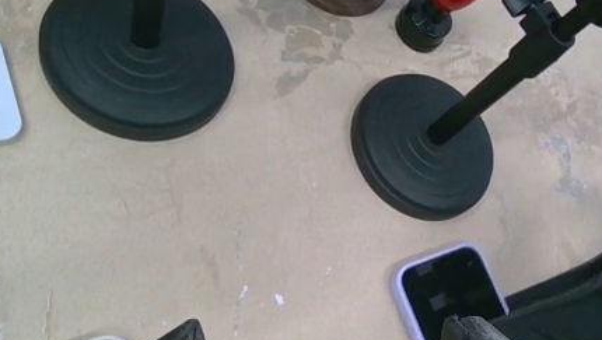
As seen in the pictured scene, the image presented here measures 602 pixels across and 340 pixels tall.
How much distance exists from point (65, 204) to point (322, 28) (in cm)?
22.0

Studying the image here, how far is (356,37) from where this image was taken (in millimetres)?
462

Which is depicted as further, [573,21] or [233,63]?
[233,63]

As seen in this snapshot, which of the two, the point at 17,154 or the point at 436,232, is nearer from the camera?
the point at 17,154

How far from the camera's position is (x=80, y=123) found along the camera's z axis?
0.37 metres

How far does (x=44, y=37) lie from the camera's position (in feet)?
1.20

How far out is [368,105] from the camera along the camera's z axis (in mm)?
424

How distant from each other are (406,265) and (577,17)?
0.19 meters

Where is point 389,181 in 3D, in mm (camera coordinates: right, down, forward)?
(61, 8, 403)

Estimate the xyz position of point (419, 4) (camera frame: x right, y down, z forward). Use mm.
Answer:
(91, -125, 463)

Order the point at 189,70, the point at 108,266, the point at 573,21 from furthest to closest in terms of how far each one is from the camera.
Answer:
1. the point at 189,70
2. the point at 108,266
3. the point at 573,21

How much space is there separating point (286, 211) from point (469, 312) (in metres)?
0.14

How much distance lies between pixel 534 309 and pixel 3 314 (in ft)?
0.91

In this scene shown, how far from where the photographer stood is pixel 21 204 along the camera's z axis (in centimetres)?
33.7

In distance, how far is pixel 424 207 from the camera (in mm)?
405

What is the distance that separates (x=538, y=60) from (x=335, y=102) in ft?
0.49

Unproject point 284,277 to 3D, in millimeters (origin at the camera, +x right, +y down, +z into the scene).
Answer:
(-9, 66, 367)

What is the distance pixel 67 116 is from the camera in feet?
1.20

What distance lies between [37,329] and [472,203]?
28.3cm

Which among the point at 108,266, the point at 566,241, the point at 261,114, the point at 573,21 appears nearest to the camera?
the point at 573,21

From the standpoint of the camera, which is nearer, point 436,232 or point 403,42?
point 436,232

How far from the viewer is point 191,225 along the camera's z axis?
0.36 m

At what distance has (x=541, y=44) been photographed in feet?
1.04
